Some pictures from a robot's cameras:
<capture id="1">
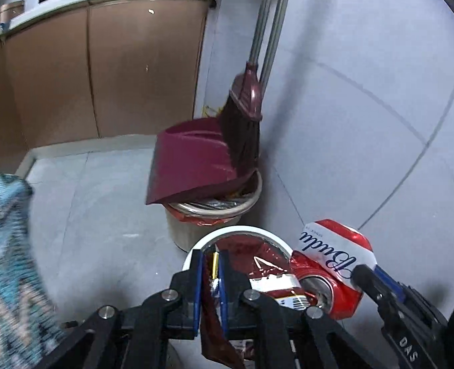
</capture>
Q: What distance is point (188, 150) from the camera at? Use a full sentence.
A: The scene depth at point (188, 150) is 513 mm.
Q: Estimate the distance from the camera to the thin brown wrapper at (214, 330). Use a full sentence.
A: From the viewpoint of this photo, the thin brown wrapper at (214, 330) is 87 mm away.
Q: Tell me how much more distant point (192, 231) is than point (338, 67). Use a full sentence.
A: From the camera, point (192, 231) is more distant than point (338, 67) by 228 mm.
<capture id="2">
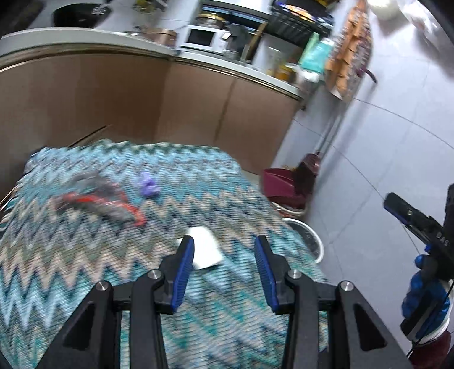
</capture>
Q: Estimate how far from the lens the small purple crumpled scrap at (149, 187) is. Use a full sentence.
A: The small purple crumpled scrap at (149, 187) sits 315 mm from the camera.
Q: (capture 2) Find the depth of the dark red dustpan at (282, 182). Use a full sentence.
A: Looking through the camera, the dark red dustpan at (282, 182) is about 937 mm away.
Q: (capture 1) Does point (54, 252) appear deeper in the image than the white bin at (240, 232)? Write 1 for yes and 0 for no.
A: 1
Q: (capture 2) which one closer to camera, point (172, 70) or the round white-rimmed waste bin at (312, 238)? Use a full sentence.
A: Looking at point (172, 70) and the round white-rimmed waste bin at (312, 238), the camera sits closer to the round white-rimmed waste bin at (312, 238).
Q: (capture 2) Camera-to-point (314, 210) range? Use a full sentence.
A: The image puts point (314, 210) at a depth of 875 mm.
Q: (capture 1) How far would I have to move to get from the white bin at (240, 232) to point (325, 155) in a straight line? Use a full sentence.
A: The white bin at (240, 232) and point (325, 155) sit about 236 mm from each other.
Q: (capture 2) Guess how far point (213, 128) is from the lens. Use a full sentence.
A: Along the camera's viewing axis, point (213, 128) is 1219 mm out.
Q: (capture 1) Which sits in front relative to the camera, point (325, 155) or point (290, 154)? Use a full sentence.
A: Comparing how far point (325, 155) and point (290, 154) are from the camera, the nearer is point (325, 155).
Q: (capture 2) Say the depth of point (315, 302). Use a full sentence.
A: From the lens, point (315, 302) is about 55 mm away.
